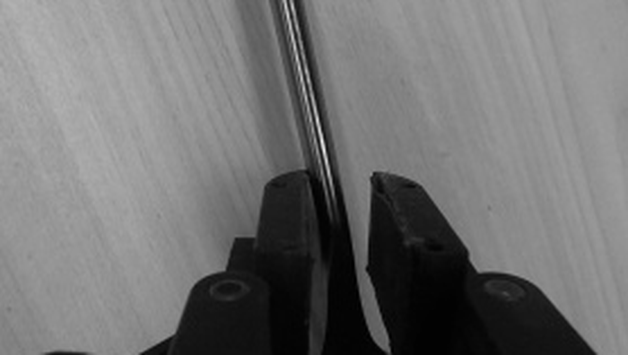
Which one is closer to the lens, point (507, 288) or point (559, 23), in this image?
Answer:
point (507, 288)
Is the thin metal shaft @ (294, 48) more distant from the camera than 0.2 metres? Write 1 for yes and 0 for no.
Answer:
0
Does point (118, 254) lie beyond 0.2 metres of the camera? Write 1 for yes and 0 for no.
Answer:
0
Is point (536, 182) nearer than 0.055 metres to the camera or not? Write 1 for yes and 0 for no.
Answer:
0
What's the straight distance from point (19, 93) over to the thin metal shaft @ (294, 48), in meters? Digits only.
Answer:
0.062
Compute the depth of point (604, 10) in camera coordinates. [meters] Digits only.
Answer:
0.129
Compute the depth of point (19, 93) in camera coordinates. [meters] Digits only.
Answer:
0.105
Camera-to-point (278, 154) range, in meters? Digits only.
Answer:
0.116
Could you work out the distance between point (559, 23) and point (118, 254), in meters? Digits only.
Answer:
0.123
